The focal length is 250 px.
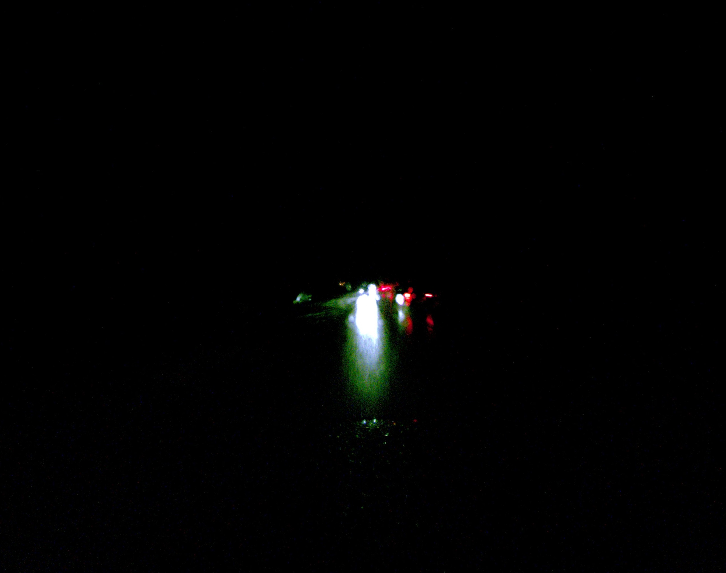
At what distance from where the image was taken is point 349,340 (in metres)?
8.10

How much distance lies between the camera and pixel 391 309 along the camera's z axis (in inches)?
674

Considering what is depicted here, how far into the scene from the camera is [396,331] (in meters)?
9.20

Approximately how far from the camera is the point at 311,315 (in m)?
16.4

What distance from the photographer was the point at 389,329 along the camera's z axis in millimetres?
9841

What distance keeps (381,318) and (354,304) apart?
32.4 ft

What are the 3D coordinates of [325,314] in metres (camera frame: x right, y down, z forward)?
(-2.54, 1.59, 16.41)

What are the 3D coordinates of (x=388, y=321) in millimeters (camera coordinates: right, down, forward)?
(1146, 1498, 11893)

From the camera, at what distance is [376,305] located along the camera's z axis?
68.7 ft

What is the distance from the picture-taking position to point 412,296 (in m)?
14.3

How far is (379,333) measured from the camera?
357 inches

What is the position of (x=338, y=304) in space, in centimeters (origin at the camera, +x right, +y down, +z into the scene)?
(-237, 139, 2358)

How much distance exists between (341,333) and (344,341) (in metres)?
1.33

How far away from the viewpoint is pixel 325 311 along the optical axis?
1807 centimetres
